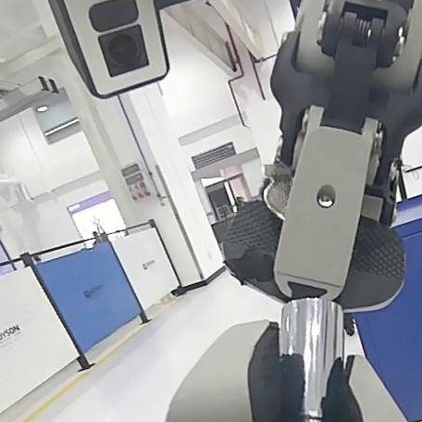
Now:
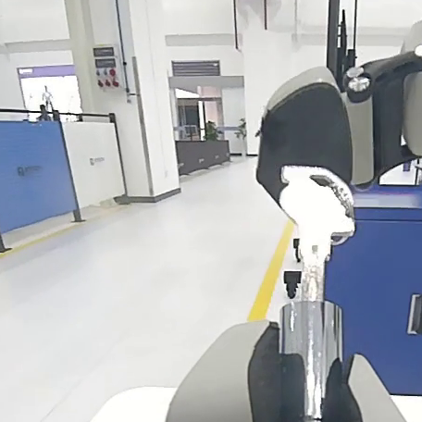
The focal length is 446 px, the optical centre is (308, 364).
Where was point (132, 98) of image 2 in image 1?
[164, 201]
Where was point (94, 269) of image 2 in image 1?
[168, 361]
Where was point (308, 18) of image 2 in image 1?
hidden
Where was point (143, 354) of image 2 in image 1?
out of view
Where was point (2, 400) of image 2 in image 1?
out of view
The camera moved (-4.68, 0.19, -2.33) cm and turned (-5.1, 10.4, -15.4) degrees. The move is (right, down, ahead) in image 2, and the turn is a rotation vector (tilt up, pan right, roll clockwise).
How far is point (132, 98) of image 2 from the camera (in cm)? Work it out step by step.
Same point in image 1: (164, 201)
Lens distortion: too large to triangulate
Depth by eye ≈ 501.4 cm
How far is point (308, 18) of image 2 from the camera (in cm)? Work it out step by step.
Same point in image 1: hidden, so can't triangulate
Depth by eye ≈ 615.8 cm
